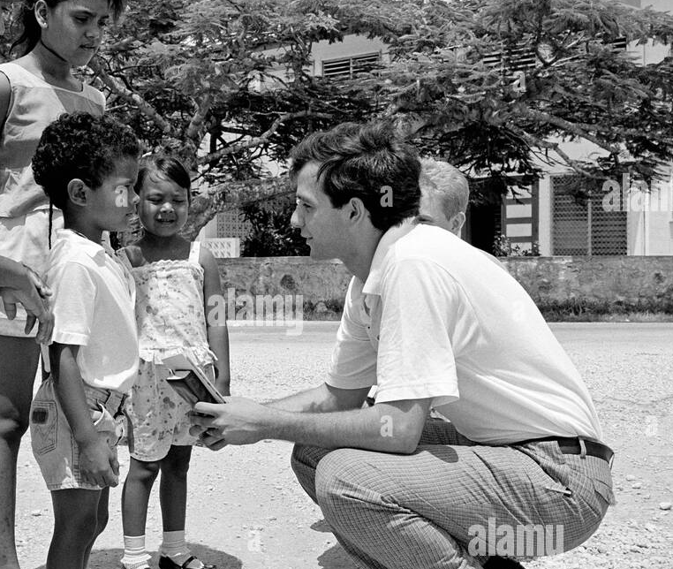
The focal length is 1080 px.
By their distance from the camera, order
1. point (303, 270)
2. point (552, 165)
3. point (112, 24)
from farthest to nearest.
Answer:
point (552, 165) → point (303, 270) → point (112, 24)

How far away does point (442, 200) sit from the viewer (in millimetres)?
4475

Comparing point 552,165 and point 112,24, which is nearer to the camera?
point 112,24

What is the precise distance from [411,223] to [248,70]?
16.2 metres

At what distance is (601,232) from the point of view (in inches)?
906

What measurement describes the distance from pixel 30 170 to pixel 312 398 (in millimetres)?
1166

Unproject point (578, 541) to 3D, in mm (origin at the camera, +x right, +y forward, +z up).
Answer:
(692, 3093, -734)

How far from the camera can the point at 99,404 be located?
292cm

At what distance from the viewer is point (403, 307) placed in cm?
283

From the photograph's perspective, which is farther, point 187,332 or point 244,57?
point 244,57

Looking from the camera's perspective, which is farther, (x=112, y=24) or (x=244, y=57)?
(x=244, y=57)

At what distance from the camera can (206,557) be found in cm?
413

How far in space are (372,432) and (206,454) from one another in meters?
3.09

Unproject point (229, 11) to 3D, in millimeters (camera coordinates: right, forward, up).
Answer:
(-1712, 17293, 4328)

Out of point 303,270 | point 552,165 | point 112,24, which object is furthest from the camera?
point 552,165

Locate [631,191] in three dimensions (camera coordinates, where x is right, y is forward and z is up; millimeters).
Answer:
(5674, 21458, 1782)

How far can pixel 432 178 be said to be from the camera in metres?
4.54

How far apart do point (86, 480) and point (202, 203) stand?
16.8 metres

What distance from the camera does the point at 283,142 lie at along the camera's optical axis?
21.6 m

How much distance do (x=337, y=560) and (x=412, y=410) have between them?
147 cm

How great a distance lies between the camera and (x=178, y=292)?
4059mm

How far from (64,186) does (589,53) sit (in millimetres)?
16467

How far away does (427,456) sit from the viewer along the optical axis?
2.93m
